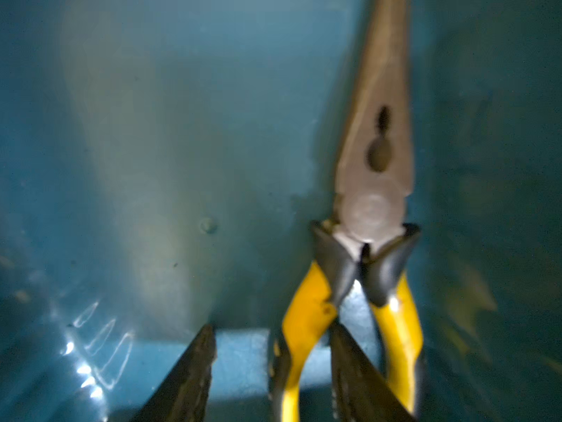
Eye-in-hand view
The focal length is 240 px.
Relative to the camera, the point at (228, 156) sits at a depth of 3 inches.
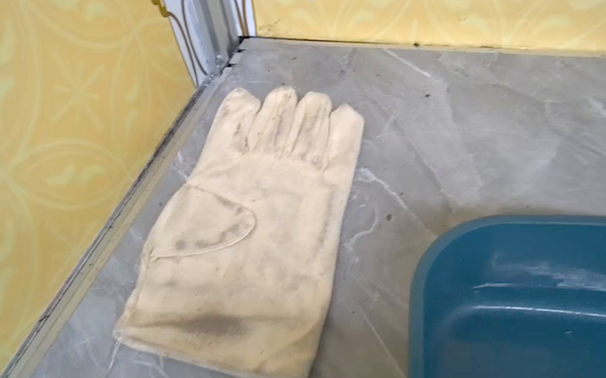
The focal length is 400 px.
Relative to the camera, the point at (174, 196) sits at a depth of 13 inches.
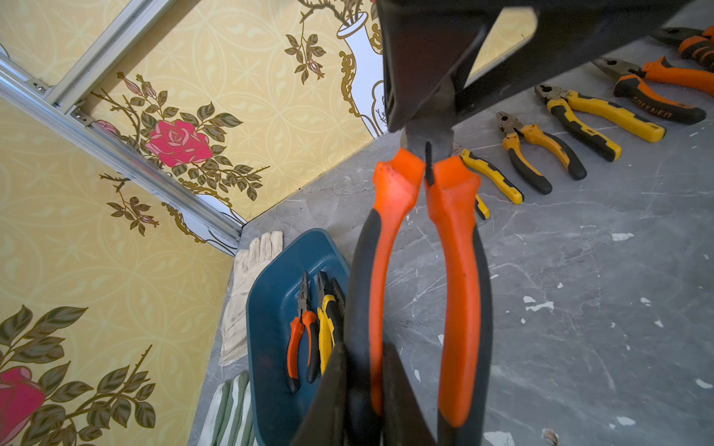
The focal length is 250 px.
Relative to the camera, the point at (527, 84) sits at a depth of 3 inches.
